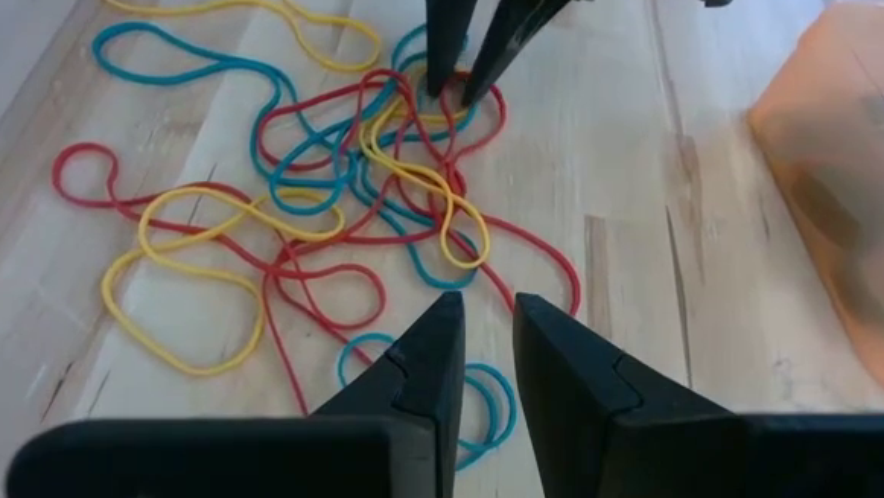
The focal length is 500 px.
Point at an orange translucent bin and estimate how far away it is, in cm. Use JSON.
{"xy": [843, 150], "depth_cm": 22.4}
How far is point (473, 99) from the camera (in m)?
0.242
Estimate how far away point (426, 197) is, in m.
0.221
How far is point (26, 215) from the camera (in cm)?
18.5
